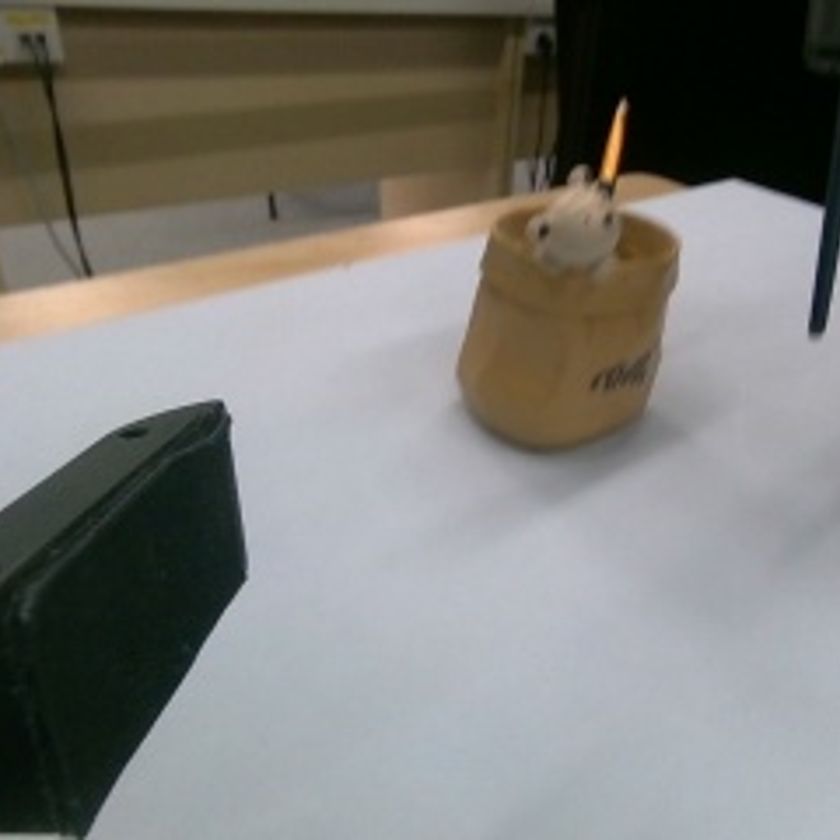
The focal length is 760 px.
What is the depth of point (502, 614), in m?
0.231
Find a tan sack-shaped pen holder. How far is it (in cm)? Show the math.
Location: (558, 358)
Opposite edges: (473, 308), (658, 347)
Apparent span = √((658 - 473)² + (347 - 308)²) = 189 px
Physical span ≈ 7.4 cm
Depth = focal length · physical span / apparent span = 760 · 7.4 / 189 = 29.8 cm
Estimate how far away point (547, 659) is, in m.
0.218
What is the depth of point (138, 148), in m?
1.411
